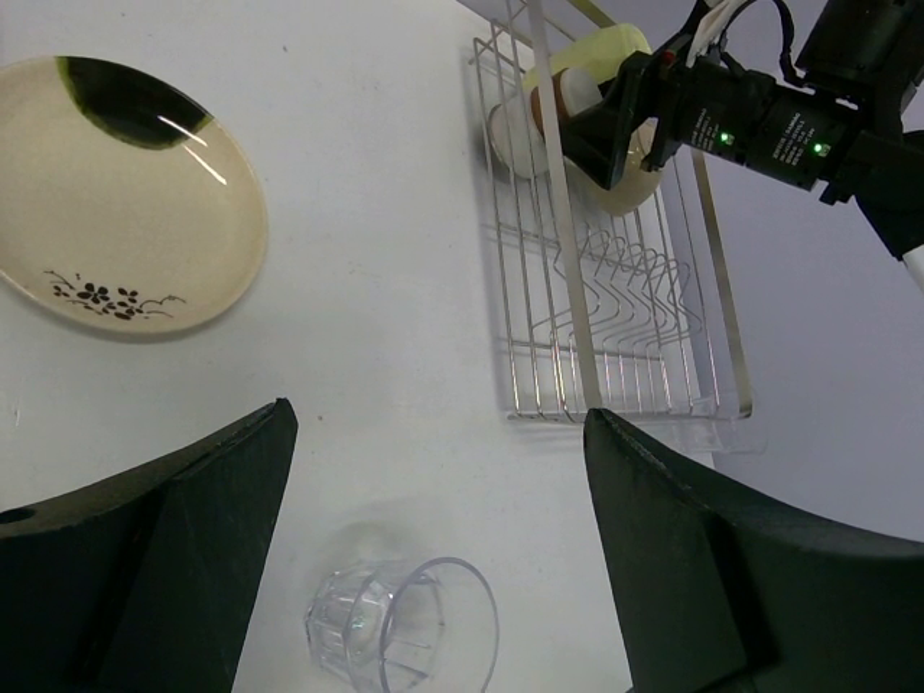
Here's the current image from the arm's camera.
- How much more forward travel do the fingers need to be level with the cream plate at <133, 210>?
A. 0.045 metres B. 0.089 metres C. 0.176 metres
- C. 0.176 metres
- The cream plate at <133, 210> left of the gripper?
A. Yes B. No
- A. Yes
